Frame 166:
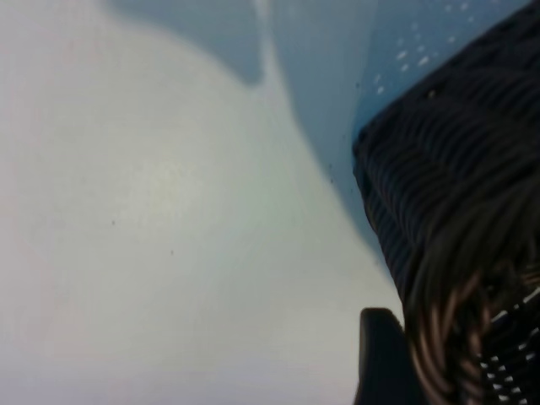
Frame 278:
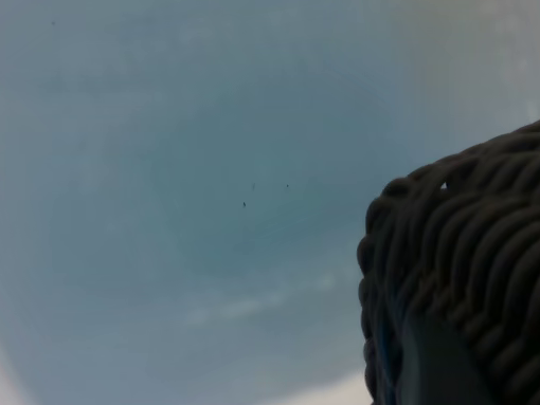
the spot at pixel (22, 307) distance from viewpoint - 0.23 m
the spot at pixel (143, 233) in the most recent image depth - 0.25 m
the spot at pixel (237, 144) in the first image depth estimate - 0.13 m
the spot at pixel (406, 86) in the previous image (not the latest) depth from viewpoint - 0.13 m
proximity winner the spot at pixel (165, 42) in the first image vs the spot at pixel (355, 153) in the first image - the spot at pixel (165, 42) in the first image
